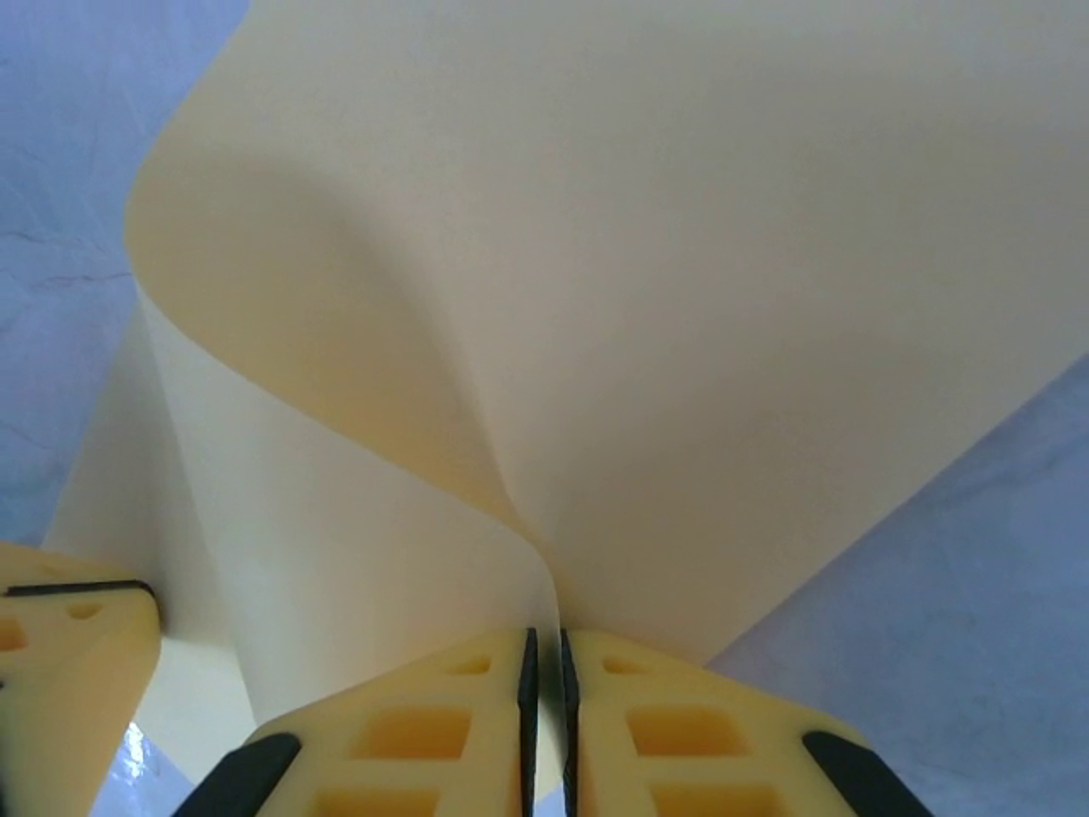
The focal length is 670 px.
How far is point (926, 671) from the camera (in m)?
0.077
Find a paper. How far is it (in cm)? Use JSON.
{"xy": [596, 307], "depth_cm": 7.9}
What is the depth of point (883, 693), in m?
0.079
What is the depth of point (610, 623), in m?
0.088
